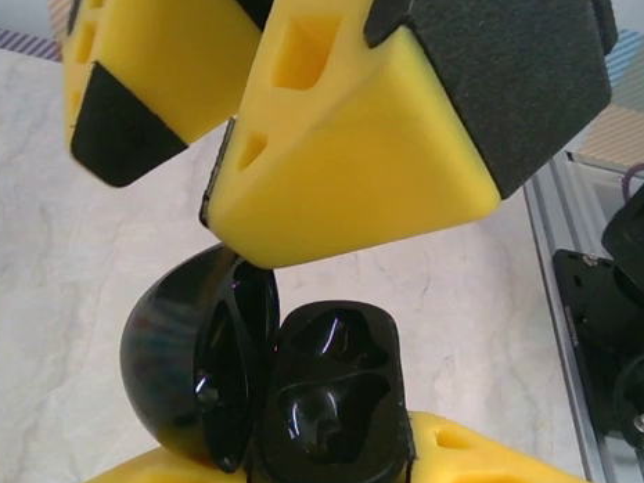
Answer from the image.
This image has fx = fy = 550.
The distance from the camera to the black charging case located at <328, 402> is 7.6 cm.
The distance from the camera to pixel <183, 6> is 12.5 cm.
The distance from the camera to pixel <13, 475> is 31.2 cm.
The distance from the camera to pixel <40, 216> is 46.1 cm.
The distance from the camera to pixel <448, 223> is 8.0 cm.
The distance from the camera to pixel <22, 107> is 56.9 cm.
